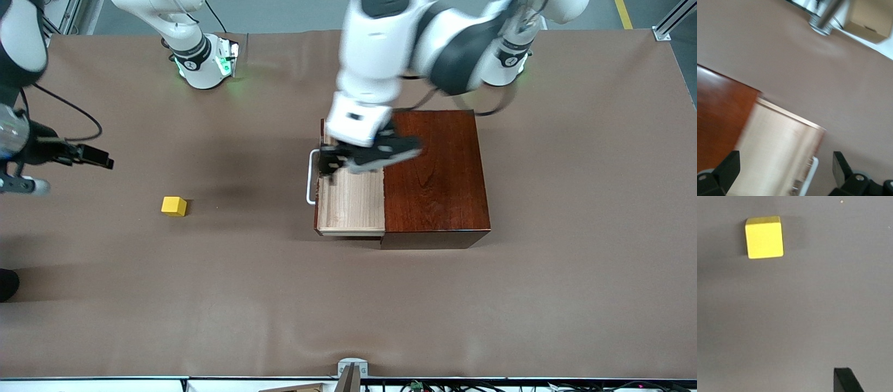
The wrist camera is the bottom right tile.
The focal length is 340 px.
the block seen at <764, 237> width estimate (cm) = 5.2
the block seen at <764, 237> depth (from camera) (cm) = 46.4
